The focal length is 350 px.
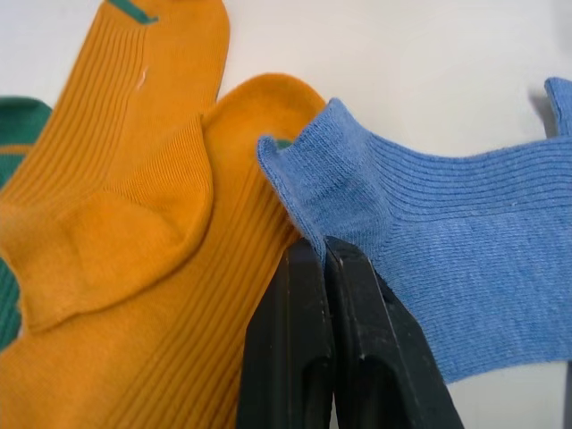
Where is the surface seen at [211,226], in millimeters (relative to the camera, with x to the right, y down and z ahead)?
(-25, 5, 122)

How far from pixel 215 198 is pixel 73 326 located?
0.196ft

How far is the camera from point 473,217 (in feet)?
0.384

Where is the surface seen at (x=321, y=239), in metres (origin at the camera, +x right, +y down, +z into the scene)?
(0.009, 0.007, 0.091)

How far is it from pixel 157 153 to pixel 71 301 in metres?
0.061

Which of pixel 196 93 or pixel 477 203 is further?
pixel 196 93

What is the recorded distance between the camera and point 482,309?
0.101m

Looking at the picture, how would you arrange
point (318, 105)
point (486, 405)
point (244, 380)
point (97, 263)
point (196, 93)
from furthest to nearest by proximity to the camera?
point (196, 93) → point (318, 105) → point (97, 263) → point (486, 405) → point (244, 380)

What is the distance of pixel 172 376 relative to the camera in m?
0.097

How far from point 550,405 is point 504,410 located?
0.46 inches

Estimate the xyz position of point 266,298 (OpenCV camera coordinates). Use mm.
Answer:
(-4, 17, 70)

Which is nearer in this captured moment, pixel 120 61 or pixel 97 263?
pixel 97 263

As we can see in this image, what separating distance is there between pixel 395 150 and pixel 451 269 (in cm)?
4.7

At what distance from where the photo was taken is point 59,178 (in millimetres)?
136

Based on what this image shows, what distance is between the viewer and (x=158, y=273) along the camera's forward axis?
0.111 metres

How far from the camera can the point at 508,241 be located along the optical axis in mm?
111

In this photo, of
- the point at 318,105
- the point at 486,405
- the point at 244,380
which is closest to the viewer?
the point at 244,380

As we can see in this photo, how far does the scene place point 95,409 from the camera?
3.72 inches

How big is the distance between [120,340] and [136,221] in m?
0.038

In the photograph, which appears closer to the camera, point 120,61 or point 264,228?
point 264,228

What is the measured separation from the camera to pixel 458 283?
0.105 metres

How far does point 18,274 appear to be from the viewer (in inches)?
4.63
